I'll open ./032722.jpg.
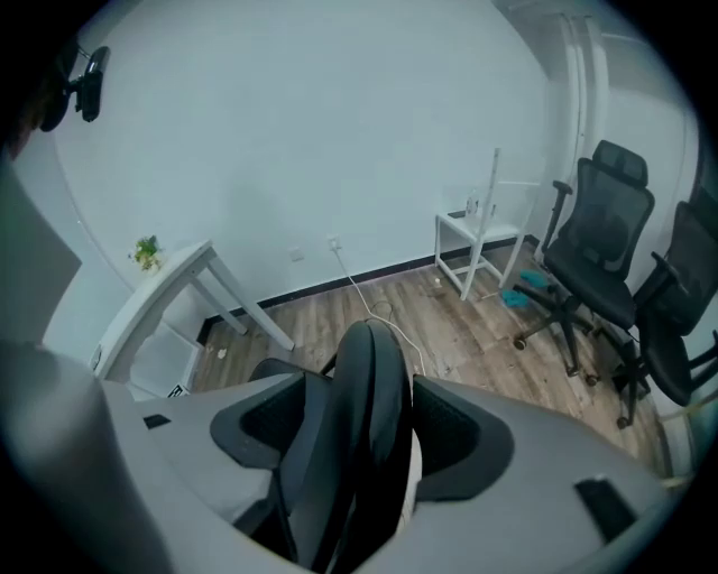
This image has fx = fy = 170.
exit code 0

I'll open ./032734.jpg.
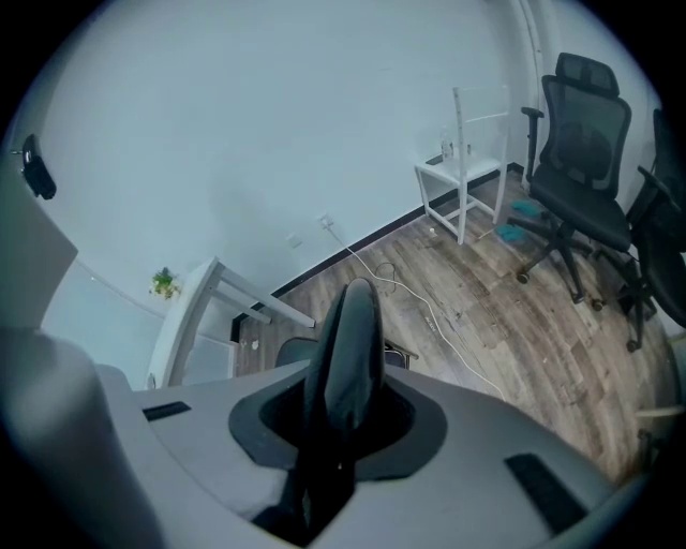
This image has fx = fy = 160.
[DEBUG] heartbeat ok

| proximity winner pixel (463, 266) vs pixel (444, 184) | pixel (463, 266) |
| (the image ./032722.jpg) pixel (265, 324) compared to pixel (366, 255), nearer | pixel (265, 324) |
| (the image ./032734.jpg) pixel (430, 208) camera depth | 108.5 cm |
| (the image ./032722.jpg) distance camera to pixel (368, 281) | 130.5 cm |
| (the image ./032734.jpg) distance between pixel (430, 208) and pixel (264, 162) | 115.2 cm |
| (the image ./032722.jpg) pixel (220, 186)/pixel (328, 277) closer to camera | pixel (220, 186) |
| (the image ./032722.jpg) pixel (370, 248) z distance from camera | 114.2 cm |
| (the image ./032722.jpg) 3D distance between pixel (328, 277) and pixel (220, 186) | 90.4 cm |
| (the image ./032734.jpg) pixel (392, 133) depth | 72.5 cm |
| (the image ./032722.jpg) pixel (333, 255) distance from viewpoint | 112.5 cm |
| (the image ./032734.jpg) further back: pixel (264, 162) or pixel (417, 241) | pixel (417, 241) |
